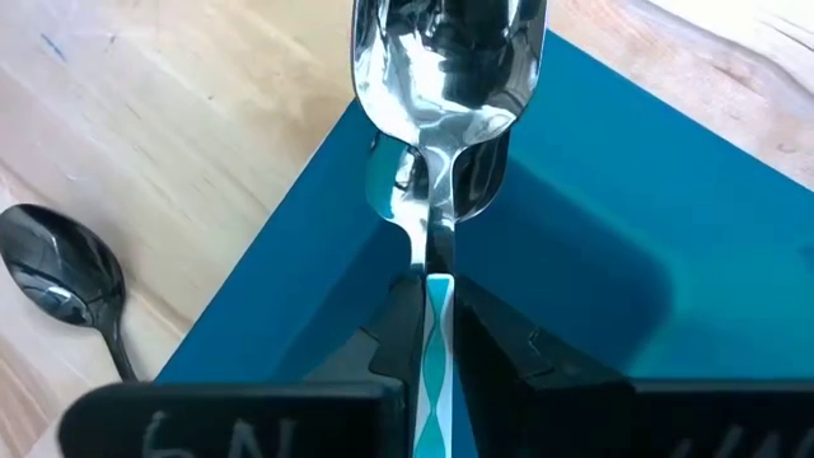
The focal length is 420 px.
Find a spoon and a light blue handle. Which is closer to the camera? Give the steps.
Spoon: at (60, 261), depth: about 15.2 cm
Light blue handle: at (434, 412), depth: about 9.2 cm
Compare the depths: 9.2 < 15.2
Closer: light blue handle
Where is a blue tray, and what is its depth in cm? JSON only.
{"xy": [640, 241], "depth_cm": 14.7}
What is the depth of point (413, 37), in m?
0.090
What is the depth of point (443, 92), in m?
0.092
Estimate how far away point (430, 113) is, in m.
0.093
